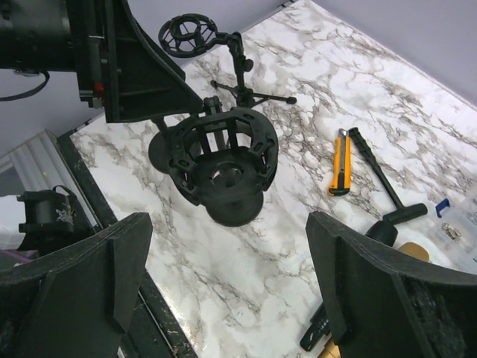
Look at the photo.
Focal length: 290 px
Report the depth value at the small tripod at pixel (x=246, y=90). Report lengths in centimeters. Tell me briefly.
Depth: 57.3 centimeters.
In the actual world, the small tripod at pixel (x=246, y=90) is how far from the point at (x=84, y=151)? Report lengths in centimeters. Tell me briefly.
That's roughly 37.2 centimeters.
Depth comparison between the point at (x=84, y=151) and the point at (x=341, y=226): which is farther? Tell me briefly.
The point at (x=84, y=151) sits farther back.
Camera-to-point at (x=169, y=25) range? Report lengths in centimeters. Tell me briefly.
Looks like 48.1 centimeters.
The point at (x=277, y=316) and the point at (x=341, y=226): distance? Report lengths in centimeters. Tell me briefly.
My estimate is 39.8 centimeters.
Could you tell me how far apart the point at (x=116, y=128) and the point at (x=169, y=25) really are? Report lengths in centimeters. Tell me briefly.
That's roughly 27.0 centimeters.
